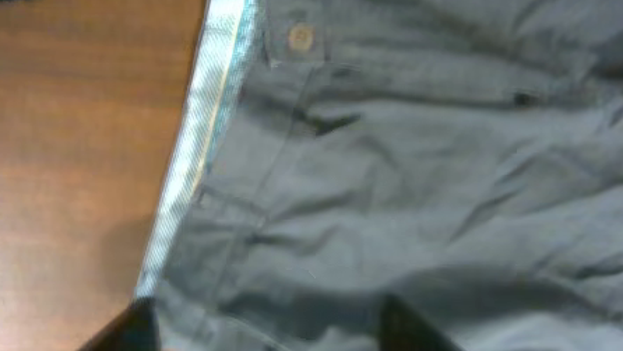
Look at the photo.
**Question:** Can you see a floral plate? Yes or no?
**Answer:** No

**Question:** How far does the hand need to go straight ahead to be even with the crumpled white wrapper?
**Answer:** I can't answer that: there isn't a crumpled white wrapper in the photo.

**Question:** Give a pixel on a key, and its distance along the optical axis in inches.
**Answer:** I can't spot any key.

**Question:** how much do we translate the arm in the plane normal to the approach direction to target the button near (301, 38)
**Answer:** 0.7 inches right; 0.6 inches up

